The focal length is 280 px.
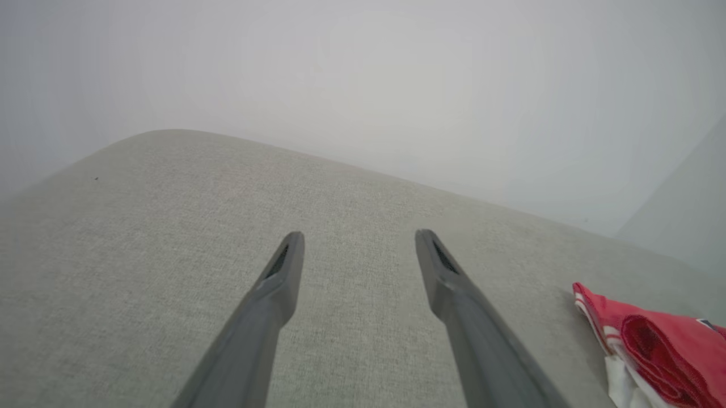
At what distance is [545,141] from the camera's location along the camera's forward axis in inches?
22.77

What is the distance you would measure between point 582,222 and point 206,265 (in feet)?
2.694

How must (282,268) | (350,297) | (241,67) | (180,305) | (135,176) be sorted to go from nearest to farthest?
(282,268) < (180,305) < (350,297) < (135,176) < (241,67)

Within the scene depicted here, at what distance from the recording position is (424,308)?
0.226 meters

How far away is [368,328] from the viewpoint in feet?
0.659

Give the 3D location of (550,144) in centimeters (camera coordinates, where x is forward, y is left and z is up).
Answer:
(58.1, -39.7, 15.6)

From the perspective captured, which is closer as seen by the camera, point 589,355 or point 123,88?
point 589,355

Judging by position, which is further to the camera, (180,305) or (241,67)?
(241,67)

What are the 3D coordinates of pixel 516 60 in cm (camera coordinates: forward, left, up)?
(49.9, -28.0, 29.0)

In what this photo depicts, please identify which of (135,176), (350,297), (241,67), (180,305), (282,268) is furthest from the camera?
(241,67)

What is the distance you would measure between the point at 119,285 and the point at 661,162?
0.965m

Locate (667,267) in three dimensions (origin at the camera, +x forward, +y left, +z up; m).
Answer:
(0.436, -0.507, -0.084)

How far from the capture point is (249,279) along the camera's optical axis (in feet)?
0.688

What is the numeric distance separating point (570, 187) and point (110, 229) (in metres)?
0.808

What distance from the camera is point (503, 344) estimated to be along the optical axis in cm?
6.1

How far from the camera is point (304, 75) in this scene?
0.506 m

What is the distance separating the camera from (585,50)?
0.489m

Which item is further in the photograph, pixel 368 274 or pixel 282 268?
pixel 368 274

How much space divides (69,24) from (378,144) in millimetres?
599

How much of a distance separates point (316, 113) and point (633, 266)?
1.909 ft

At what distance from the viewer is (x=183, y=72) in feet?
1.628

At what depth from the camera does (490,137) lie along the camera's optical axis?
574 mm

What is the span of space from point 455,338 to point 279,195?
26.7 cm
